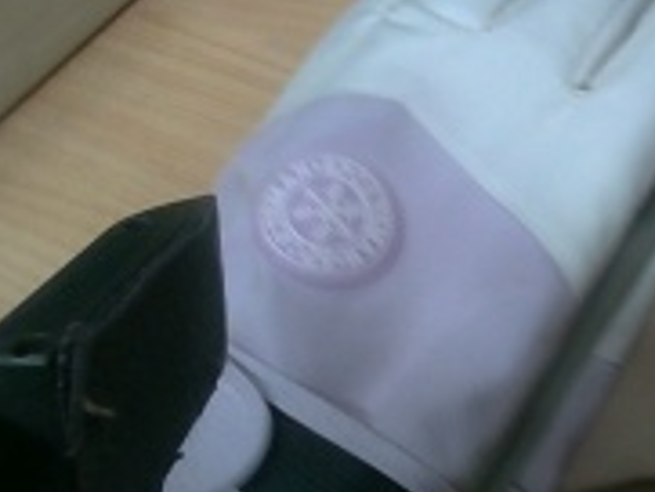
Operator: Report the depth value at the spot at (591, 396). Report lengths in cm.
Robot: About 17.6 cm
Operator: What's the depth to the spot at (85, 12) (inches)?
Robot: About 14.4 in
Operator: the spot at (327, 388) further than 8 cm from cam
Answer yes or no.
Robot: Yes
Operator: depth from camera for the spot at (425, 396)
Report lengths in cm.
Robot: About 14.3 cm
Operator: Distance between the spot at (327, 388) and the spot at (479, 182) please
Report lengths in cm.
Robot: About 5.0 cm
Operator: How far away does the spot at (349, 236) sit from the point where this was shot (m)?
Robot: About 0.155 m
